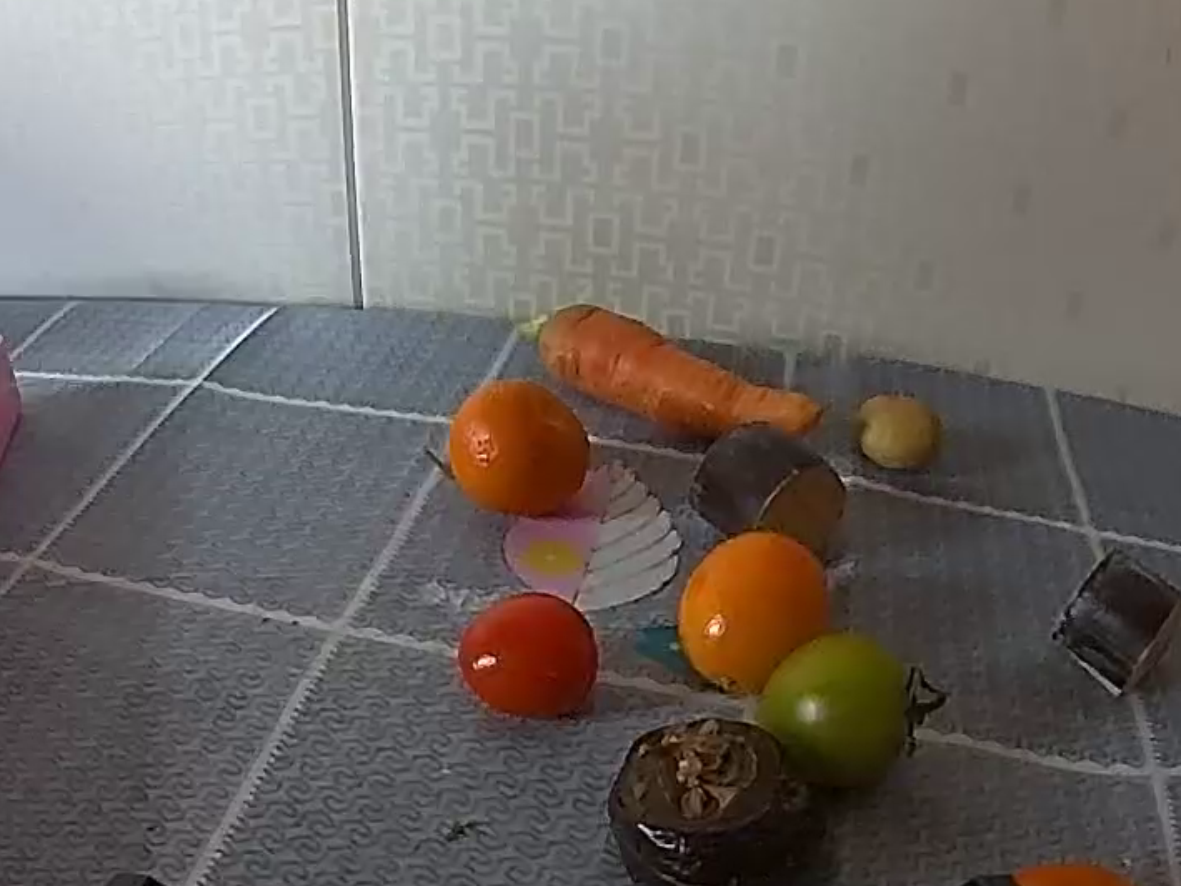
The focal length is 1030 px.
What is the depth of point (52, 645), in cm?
25.4
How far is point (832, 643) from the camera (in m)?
0.220
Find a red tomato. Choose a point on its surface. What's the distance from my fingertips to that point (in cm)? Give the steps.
Where the fingertips would meet: pixel (569, 874), depth ≈ 12.9 cm
Red tomato: pixel (532, 658), depth ≈ 23.0 cm
Ahead = object depth - fingertip depth = 23.0 - 12.9 = 10.1 cm
Right of the fingertips ≈ -0.8 cm
Down from the fingertips ≈ -2.2 cm
Straight-line distance = sqrt(ahead^2 + right^2 + down^2) = sqrt(10.1^2 + (-0.8)^2 + (-2.2)^2) = 10.4 cm
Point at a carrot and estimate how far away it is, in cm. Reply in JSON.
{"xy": [597, 348], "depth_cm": 33.8}
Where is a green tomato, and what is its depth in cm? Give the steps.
Position in the image: (837, 703)
Edges: (786, 660), (898, 757)
Size in pixels = sqrt((898 - 786)^2 + (757 - 660)^2) = 148 px
True size ≈ 3.2 cm
Depth = focal length * true size / size in pixels = 1030 * 3.2 / 148 = 22.3 cm
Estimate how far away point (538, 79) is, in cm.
35.0
